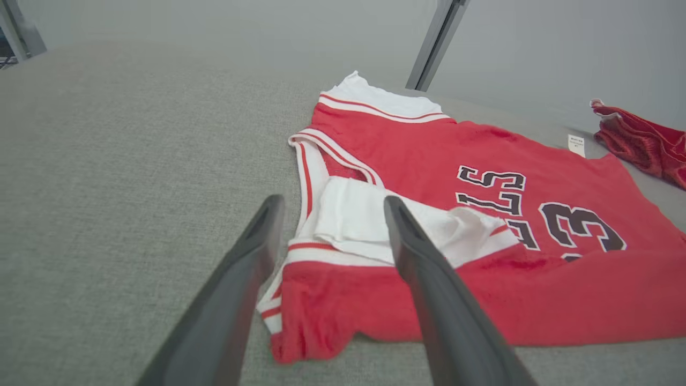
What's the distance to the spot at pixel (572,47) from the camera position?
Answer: ~26.0 inches
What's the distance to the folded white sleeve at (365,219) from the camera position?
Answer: ~6.8 inches
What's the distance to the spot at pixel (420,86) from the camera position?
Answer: ~29.2 inches
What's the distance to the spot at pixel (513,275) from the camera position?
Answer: ~6.9 inches
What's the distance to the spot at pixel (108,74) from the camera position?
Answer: ~10.9 inches
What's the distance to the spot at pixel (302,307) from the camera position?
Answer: ~5.3 inches
